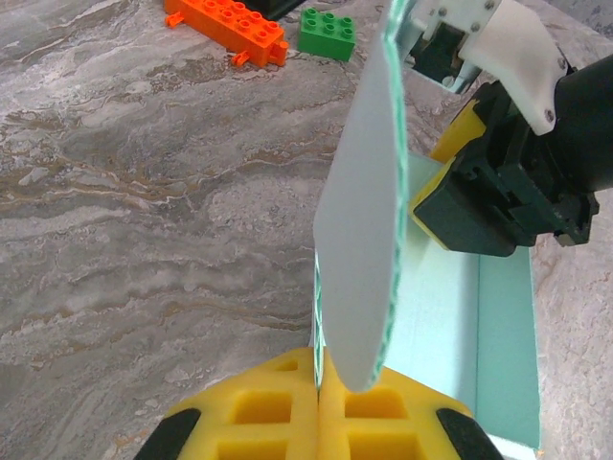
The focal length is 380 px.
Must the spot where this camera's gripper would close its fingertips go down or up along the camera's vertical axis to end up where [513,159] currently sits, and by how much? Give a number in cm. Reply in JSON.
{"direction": "up", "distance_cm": 6.4}

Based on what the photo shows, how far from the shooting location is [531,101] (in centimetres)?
15.9

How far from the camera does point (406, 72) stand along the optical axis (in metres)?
0.347

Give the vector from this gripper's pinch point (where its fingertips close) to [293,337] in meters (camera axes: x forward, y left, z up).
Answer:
(0.114, 0.011, -0.024)

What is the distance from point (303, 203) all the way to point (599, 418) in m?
0.224

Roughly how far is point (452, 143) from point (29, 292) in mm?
253

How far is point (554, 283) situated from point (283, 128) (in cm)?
22.6

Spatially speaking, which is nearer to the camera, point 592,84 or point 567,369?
point 592,84

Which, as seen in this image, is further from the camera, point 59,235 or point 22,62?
point 22,62

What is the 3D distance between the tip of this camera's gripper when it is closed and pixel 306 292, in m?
0.129

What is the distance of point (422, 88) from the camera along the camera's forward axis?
342mm

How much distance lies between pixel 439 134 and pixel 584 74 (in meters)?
0.158

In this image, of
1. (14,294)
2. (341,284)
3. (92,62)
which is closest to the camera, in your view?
(341,284)

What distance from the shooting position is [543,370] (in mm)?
233

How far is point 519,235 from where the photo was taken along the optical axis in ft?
0.638

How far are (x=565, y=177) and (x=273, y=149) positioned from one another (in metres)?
0.176

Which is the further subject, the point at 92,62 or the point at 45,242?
the point at 92,62

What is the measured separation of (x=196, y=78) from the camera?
0.283m

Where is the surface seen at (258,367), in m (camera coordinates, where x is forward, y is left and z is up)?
(0.079, 0.011, -0.029)

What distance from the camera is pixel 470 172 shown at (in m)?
0.178

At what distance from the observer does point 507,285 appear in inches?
8.80

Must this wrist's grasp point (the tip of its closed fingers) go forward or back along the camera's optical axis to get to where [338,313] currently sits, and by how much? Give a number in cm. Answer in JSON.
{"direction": "back", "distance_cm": 2.6}

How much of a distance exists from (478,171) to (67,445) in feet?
0.725

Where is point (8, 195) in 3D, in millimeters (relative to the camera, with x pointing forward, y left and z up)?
(207, 169, 20)

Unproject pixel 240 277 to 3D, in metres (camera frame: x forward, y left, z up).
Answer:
(0.216, 0.040, -0.027)

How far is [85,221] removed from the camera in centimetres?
21.0

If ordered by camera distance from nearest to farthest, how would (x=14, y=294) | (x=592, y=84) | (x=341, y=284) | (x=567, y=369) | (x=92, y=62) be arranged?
1. (x=341, y=284)
2. (x=592, y=84)
3. (x=14, y=294)
4. (x=567, y=369)
5. (x=92, y=62)
